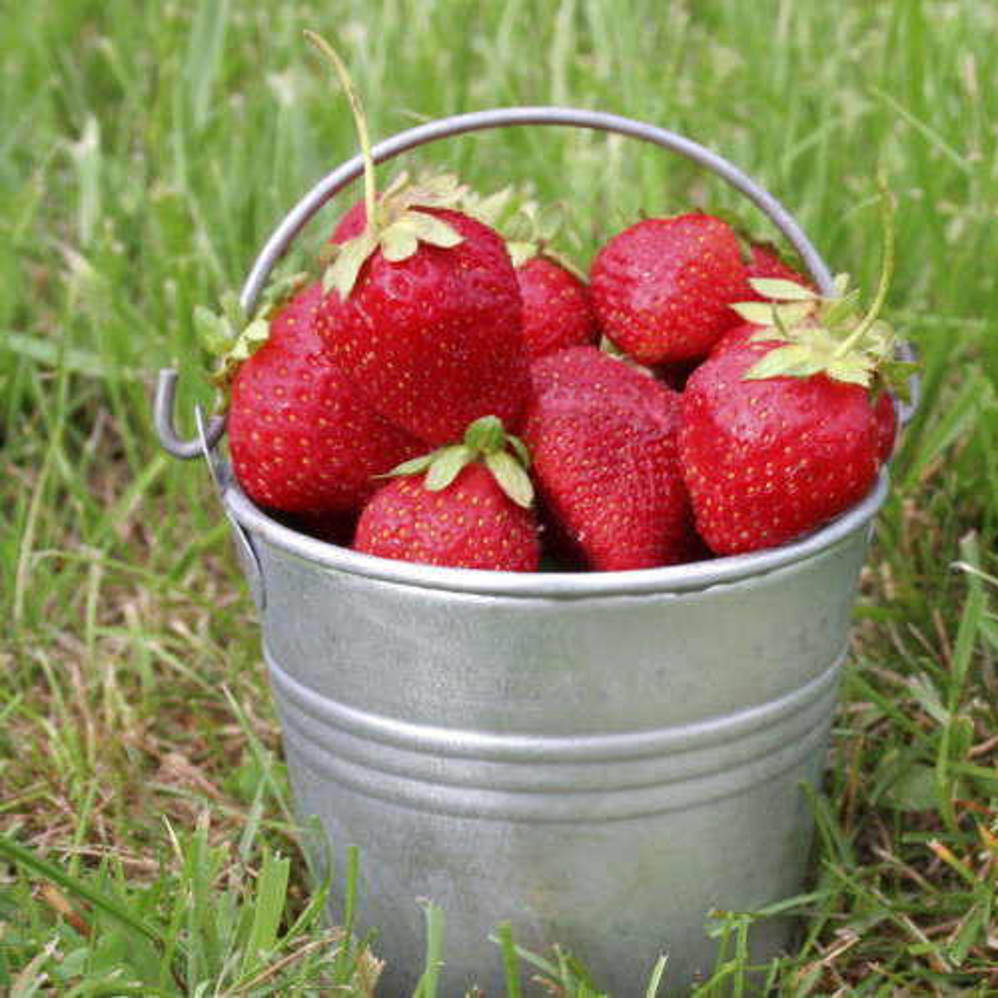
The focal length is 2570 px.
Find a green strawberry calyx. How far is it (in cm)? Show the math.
Location: (392, 206)
Opposite edges: (314, 32), (400, 260)
Span in pixels = sqrt((400 - 314)**2 + (260 - 32)**2) = 244 px
Actual span ~ 3.6 cm
Depth = focal length * actual span / span in pixels = 2570 * 3.6 / 244 = 37.9 cm
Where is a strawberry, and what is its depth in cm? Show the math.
Location: (428, 306)
Opposite edges: (320, 38), (464, 430)
Span in pixels = sqrt((464 - 320)**2 + (430 - 38)**2) = 418 px
Actual span ~ 6.3 cm
Depth = focal length * actual span / span in pixels = 2570 * 6.3 / 418 = 38.7 cm
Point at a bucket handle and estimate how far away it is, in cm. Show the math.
Location: (448, 130)
Opposite edges: (160, 376), (741, 172)
Span in pixels = sqrt((741 - 160)**2 + (376 - 172)**2) = 616 px
Actual span ~ 9.8 cm
Depth = focal length * actual span / span in pixels = 2570 * 9.8 / 616 = 40.9 cm
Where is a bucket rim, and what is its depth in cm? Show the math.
Location: (549, 577)
Opposite edges: (232, 523), (867, 529)
Span in pixels = sqrt((867 - 232)**2 + (529 - 523)**2) = 635 px
Actual span ~ 9.4 cm
Depth = focal length * actual span / span in pixels = 2570 * 9.4 / 635 = 38.0 cm
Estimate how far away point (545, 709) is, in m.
0.391
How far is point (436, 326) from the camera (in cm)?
38.3
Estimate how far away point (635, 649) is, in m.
0.387
